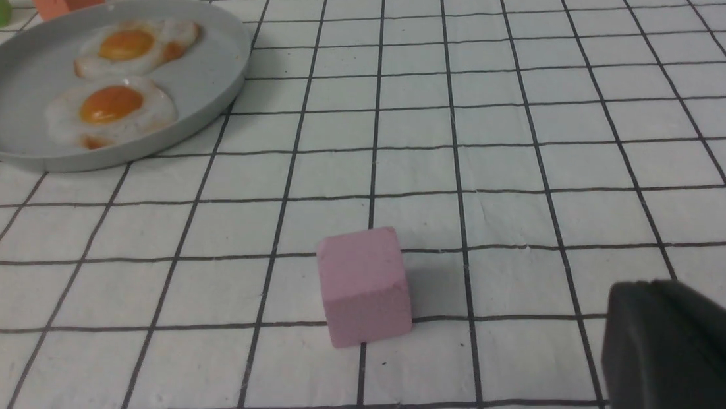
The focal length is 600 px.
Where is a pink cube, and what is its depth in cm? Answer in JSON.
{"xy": [359, 256], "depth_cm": 24.7}
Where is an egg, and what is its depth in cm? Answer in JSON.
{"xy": [110, 111], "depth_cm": 37.3}
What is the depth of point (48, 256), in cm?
30.4
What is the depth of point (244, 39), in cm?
42.4
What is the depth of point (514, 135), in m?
0.359
